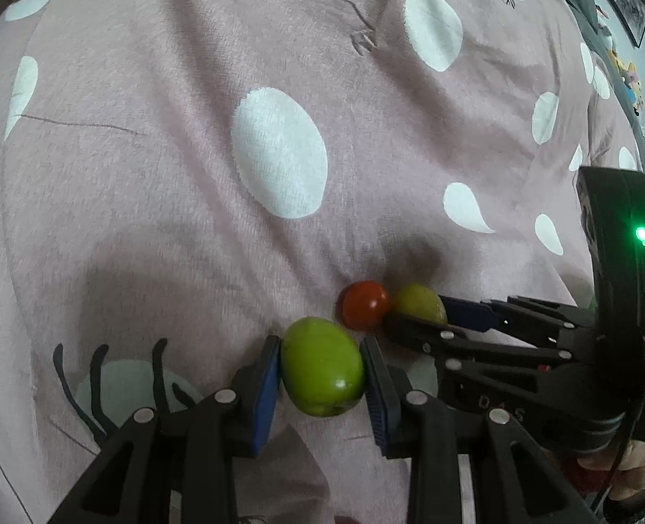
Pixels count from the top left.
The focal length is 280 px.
The red tomato @ (363, 305) vs the bright green fruit @ (323, 372): is the first one farther from the camera? Reply YES or NO.
YES
Find the depth of the pink blanket @ (188, 196). Give it in mm. Number only.
117
At what distance from the camera does the yellow-green fruit @ (419, 303) appear in mm? Number only.
163
